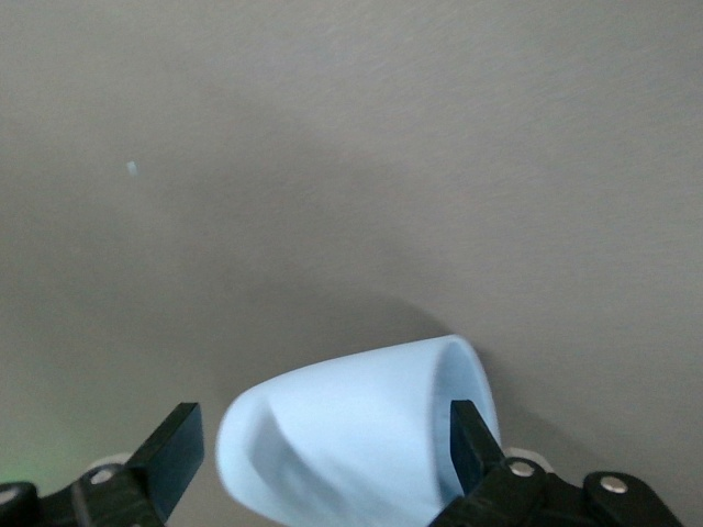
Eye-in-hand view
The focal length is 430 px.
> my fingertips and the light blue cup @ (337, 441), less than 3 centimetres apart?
Yes
